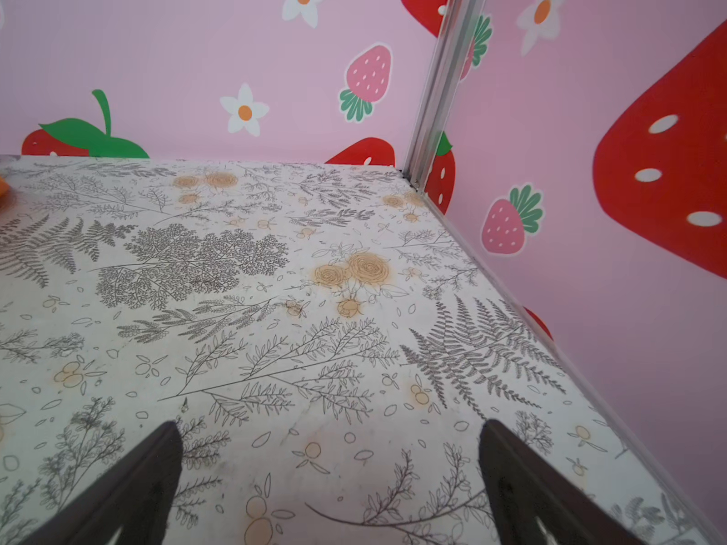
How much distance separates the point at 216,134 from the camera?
0.407 m

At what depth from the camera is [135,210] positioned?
0.951 ft

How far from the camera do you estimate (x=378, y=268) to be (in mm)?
300

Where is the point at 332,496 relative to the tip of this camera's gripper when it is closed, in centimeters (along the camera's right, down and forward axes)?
(-0.5, 5.9, 6.4)

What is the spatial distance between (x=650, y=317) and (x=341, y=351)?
235 mm

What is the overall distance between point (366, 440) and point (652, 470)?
179mm

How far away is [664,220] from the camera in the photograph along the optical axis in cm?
24.6

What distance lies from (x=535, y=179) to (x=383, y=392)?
27.0cm

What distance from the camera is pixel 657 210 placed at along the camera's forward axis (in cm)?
24.9

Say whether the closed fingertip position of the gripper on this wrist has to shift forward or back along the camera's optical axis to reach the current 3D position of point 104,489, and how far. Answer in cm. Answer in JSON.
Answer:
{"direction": "back", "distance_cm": 3.2}

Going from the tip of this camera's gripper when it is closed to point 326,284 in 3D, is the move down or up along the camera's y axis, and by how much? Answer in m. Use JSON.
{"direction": "up", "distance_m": 0.039}

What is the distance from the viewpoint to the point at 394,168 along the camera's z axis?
0.532 m

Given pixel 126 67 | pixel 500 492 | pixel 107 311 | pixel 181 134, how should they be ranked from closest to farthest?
pixel 500 492
pixel 107 311
pixel 126 67
pixel 181 134

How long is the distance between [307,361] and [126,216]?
237 mm

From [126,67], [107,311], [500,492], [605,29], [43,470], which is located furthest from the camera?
[126,67]

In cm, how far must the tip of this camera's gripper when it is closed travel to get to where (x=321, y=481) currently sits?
8.8

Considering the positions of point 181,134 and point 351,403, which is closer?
point 351,403

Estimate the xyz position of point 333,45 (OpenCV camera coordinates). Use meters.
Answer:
(-0.041, -0.279, 0.394)

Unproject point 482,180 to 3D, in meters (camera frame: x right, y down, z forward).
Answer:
(0.151, -0.113, 0.414)

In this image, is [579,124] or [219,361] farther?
[579,124]

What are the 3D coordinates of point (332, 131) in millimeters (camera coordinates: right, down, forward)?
(-50, -201, 460)

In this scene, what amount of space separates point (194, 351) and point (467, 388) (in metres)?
0.189

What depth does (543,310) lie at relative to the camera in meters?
0.340

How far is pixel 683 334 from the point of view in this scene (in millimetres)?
241

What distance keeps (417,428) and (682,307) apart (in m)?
0.205

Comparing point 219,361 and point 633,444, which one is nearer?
point 219,361

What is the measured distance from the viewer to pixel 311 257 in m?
0.292
